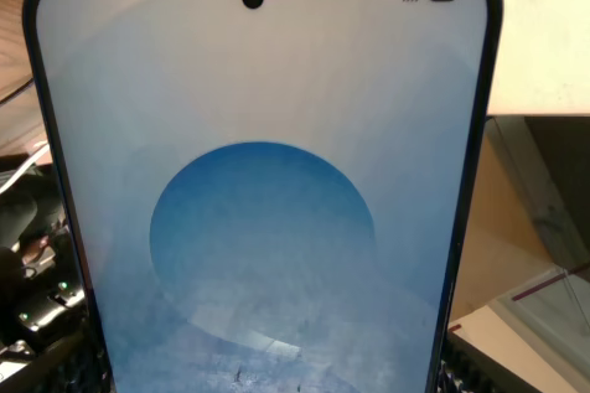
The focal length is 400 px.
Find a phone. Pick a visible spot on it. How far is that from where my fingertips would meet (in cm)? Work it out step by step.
Where the fingertips would meet: pixel (265, 351), depth ≈ 9.5 cm
Phone: pixel (264, 109), depth ≈ 7.1 cm
Ahead = object depth − fingertip depth = 7.1 − 9.5 = -2.4 cm
Right of the fingertips ≈ 0.0 cm
Down from the fingertips ≈ -5.1 cm
Total distance = √(ahead² + right² + down²) = √((-2.4)² + 0.0² + (-5.1)²) = 5.6 cm
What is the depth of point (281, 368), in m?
0.091
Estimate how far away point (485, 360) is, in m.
0.076
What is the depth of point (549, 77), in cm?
60.4
